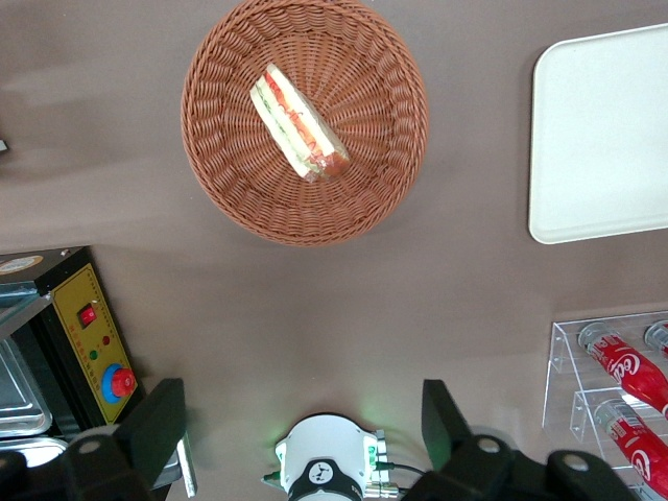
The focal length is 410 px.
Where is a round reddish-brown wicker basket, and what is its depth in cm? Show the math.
Pixel: (224, 157)
Endpoints: (182, 123), (427, 123)
Size in the image = 427 - 182 = 245 px
True size ~ 28.9 cm
Distance = focal length * true size / size in the image = 410 * 28.9 / 245 = 48.4 cm
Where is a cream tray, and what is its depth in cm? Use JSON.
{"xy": [605, 137], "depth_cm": 53.3}
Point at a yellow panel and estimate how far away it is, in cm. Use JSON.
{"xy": [89, 334], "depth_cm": 57.0}
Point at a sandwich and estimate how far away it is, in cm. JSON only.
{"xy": [297, 124], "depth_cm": 43.4}
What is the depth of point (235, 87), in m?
0.499
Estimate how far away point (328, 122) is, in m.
0.508
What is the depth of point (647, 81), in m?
0.505
